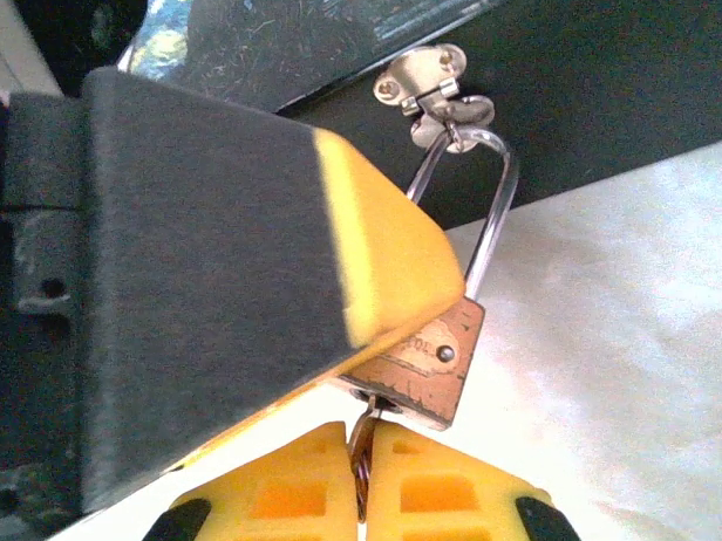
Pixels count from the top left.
How far back from the lens is the point at (147, 70) (centimetres)? Leave out the unit.
17.5

How far back from the lens is the point at (84, 15) (centimetres)? Leave out the unit.
10.5

How far back from the lens is the point at (225, 48) (centimetres)? Leave out the unit.
15.0

How far back from the lens is the point at (489, 502) (centimetres)? Leave out the unit.
6.2

How far back from the lens is the point at (406, 337) (centimetres)? Leave out the unit.
7.9

How far back from the lens is the point at (140, 156) (centimetres)? Leave out the unit.
6.0

how far away is the point at (458, 138) from the camera in this shot
Give it in centimetres. Leave out the unit.
12.4

